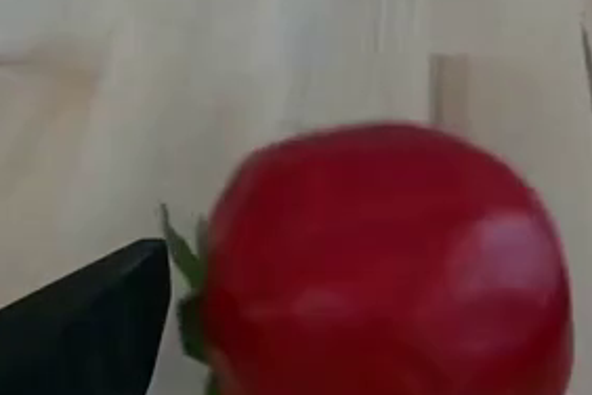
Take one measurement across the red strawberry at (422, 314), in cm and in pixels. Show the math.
Physical span ~ 5.3 cm
Opposite edges: (205, 365), (568, 281)
Span in pixels = sqrt((568 - 205)**2 + (365 - 281)**2) = 373 px
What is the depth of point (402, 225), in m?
0.09
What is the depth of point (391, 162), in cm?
10.3
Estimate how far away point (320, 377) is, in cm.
8.7
